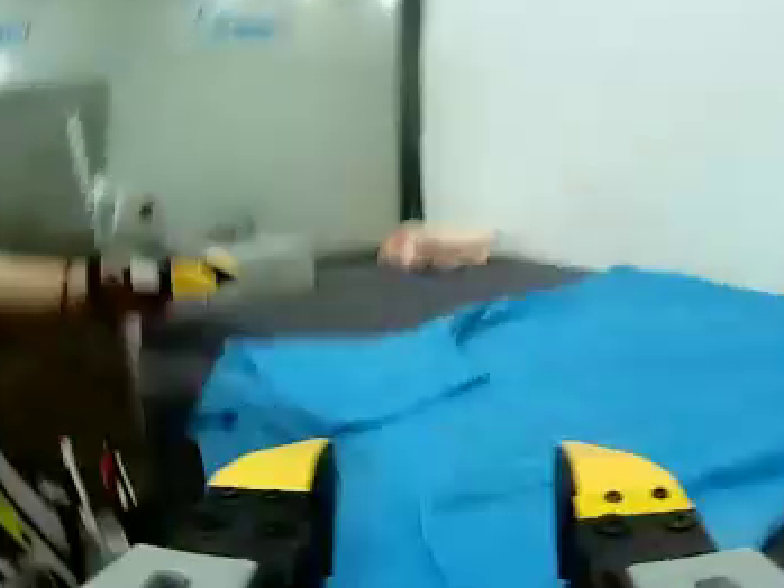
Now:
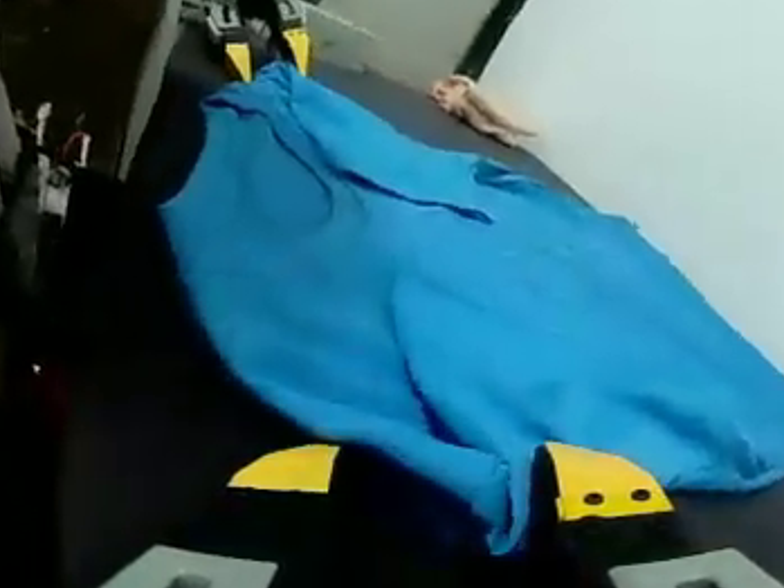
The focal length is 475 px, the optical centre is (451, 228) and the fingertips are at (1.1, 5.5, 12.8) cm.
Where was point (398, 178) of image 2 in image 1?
[385, 399]
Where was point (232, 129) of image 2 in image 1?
[222, 447]
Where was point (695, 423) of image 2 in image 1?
[771, 460]
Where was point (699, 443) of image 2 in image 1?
out of view
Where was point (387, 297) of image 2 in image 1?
[421, 540]
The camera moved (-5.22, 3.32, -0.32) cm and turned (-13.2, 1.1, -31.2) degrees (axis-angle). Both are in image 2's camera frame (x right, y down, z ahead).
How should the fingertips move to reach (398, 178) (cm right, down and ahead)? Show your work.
Same point in image 1: (385, 399)
Lens distortion: too large to triangulate
Depth ≈ 33.6 cm
Right of the camera = (x - centre x) × depth / focal length = (398 - 451) × 33.6 / 475 = -3.7 cm
Down from the camera = (y - centre y) × depth / focal length = (178 - 228) × 33.6 / 475 = -3.5 cm
Offset = (right, down, depth) - fingertips = (-3.7, -3.5, 33.6) - (1.1, 5.5, 12.8) = (-4.8, -9.0, 20.8) cm
Would closing now pinch that exact spot? no
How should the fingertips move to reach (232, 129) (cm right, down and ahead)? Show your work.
Same point in image 1: (222, 447)
Lens distortion: too large to triangulate
Depth ≈ 26.3 cm
Right of the camera ≈ -13.3 cm
Down from the camera ≈ -6.1 cm
Offset = (right, down, depth) - fingertips = (-13.3, -6.1, 26.3) - (1.1, 5.5, 12.8) = (-14.4, -11.6, 13.5) cm
Would closing now pinch that exact spot? no
